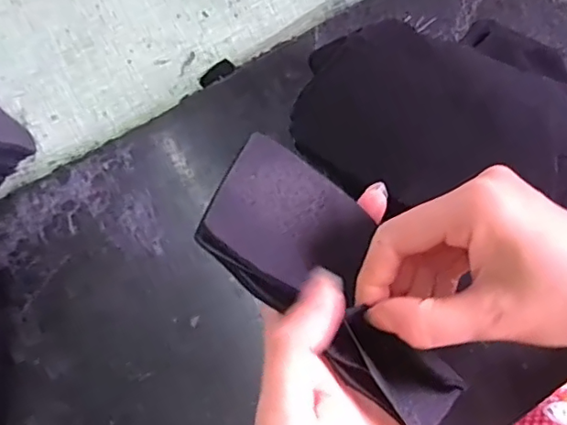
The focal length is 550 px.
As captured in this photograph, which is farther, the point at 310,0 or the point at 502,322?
the point at 310,0

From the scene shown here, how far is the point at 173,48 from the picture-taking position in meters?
0.440

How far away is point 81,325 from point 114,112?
0.154 metres

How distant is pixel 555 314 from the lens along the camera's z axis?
0.202m

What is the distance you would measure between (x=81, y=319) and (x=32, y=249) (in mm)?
55

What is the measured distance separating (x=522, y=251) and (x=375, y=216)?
95 millimetres

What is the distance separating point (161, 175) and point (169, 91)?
0.078 meters

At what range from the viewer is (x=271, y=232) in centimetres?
25.3

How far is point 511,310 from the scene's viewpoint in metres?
0.206

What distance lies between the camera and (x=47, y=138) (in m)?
0.435

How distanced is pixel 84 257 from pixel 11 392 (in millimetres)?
85

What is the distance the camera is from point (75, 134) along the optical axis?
1.427 ft

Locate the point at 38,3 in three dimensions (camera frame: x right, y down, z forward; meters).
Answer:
(-0.179, -0.160, 0.466)

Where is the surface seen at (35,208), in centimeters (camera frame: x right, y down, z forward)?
(-15.1, -0.4, 39.5)

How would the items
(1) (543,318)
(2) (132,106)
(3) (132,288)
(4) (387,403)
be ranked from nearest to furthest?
(1) (543,318) < (4) (387,403) < (3) (132,288) < (2) (132,106)

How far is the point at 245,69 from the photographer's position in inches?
15.83

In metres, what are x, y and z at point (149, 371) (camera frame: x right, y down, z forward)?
(-0.076, 0.096, 0.362)

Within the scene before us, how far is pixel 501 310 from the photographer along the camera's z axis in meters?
0.208

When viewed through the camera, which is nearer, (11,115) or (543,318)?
(543,318)

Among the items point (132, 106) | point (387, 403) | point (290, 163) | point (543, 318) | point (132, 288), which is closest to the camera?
point (543, 318)

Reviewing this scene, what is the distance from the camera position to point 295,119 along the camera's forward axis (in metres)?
0.336

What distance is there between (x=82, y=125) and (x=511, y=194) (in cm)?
32.5
